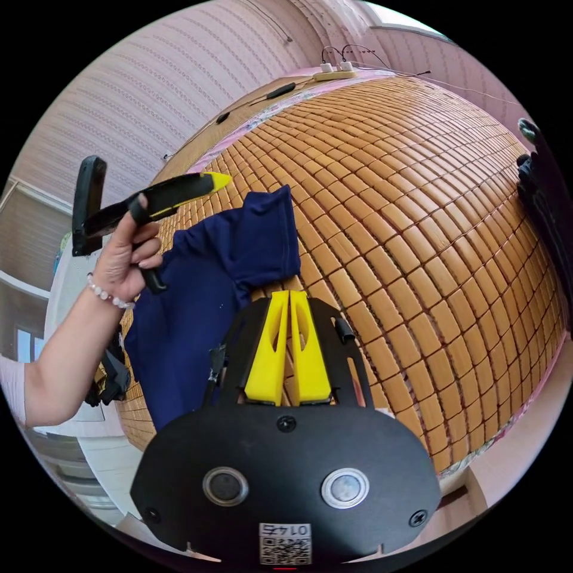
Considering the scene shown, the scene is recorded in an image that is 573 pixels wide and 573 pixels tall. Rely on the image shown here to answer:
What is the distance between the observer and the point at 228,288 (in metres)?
0.251

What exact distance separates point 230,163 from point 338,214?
1.276 ft

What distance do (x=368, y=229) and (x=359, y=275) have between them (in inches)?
2.37

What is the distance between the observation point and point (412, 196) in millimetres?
160

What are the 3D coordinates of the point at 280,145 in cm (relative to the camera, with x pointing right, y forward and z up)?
(-1.8, 29.9, 33.7)

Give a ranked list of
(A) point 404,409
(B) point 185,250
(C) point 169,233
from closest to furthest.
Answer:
(A) point 404,409, (B) point 185,250, (C) point 169,233

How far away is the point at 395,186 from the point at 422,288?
0.471 ft

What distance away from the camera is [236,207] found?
0.301 metres

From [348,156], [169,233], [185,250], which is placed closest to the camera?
[348,156]

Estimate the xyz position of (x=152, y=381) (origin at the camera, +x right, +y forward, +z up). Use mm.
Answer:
(-339, 303, -221)

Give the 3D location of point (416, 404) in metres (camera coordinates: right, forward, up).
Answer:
(0.132, 0.118, -0.114)

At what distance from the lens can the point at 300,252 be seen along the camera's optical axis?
215 millimetres

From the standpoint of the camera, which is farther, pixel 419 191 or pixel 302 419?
pixel 419 191

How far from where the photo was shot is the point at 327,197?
217mm

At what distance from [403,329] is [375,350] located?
36 mm

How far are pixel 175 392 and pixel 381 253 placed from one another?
412 mm

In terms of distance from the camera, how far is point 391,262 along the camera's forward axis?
16.1cm

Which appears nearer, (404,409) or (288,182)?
(404,409)

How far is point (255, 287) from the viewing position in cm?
23.0

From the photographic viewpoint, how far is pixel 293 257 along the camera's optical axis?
0.211 meters

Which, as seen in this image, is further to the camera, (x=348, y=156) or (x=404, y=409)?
(x=348, y=156)

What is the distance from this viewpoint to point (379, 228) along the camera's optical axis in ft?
0.573

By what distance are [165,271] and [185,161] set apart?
31.03 inches
